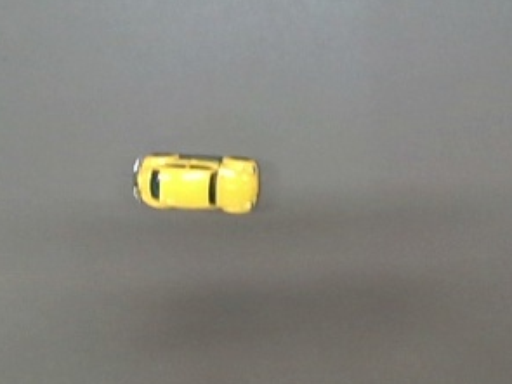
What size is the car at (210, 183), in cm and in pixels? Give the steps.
Physical span ≈ 11.0 cm
Opposite edges: (133, 179), (260, 186)
Span in pixels = √((260 - 133)² + (186 - 179)²) = 127 px
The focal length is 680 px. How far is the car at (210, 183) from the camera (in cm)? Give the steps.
Depth = focal length × physical span / span in pixels = 680 × 11.0 / 127 = 58.9 cm
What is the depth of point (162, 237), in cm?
61.3
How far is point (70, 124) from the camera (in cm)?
59.7
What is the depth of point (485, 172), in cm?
59.9
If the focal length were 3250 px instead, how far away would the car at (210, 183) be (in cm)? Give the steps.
Depth = focal length × physical span / span in pixels = 3250 × 11.0 / 127 = 281.5 cm
